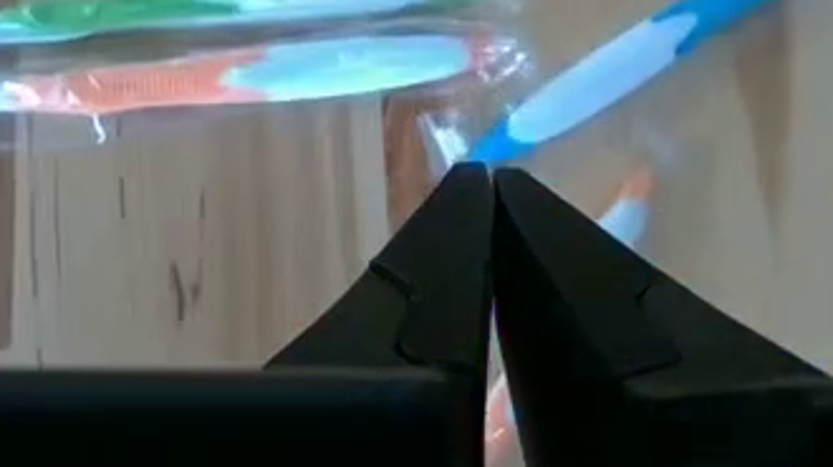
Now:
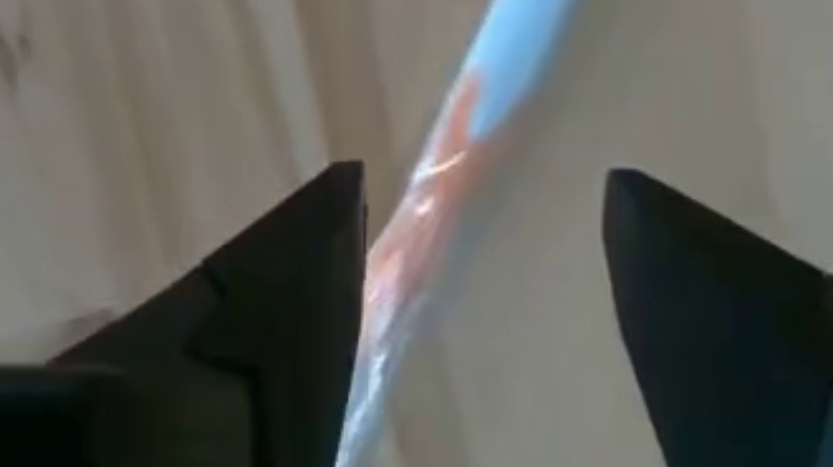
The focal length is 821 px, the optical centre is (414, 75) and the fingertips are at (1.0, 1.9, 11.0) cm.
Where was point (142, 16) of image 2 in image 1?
[281, 283]
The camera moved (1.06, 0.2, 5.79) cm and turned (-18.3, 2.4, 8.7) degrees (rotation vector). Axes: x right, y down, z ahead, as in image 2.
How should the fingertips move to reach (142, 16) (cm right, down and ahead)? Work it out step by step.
Same point in image 1: (281, 283)
Lens distortion: small
Without the rotation = (281, 283) rotated by (18.3, -2.4, -8.7) degrees = (263, 38)
Shift in x = 263 - 142 = 121 px
Pixels from centre = 263 - 414 = -151 px
Depth = (focal length × move right - pixels from centre × move ahead) / shift = (821 × 1.06 - (-151) × 5.79) / 121 = (870.26 - (-874.29)) / 121 = 1744.55 / 121 = 14.4 cm
Right of the camera = (x - centre x) × depth / focal length = (142 - 414) × 14.4 / 821 = -4.8 cm
Down from the camera = (y - centre y) × depth / focal length = (16 - 75) × 14.4 / 821 = -1.0 cm
Offset = (right, down, depth) - fingertips = (-4.8, -1.0, 14.4) - (1.0, 1.9, 11.0) = (-5.8, -2.9, 3.4) cm
Between the fingers? no
